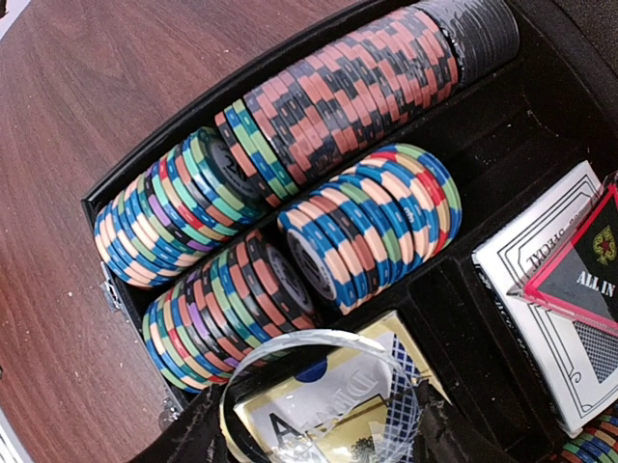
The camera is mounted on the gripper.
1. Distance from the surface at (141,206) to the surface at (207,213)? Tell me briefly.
The surface at (141,206) lies at a distance from the surface at (207,213) of about 2.3 cm.
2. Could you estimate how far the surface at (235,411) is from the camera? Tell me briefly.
The surface at (235,411) has a depth from the camera of 8.1 cm.
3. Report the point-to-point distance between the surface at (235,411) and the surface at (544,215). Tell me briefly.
Taking depth into account, the surface at (235,411) and the surface at (544,215) are 11.9 cm apart.
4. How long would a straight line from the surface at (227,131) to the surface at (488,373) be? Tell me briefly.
distance from the surface at (227,131) to the surface at (488,373) is roughly 13.4 cm
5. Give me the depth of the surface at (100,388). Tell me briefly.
Seen from the camera, the surface at (100,388) lies at a depth of 14.2 cm.
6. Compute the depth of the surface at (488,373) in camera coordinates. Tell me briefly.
In camera coordinates, the surface at (488,373) has a depth of 11.2 cm.
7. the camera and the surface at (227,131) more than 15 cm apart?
no
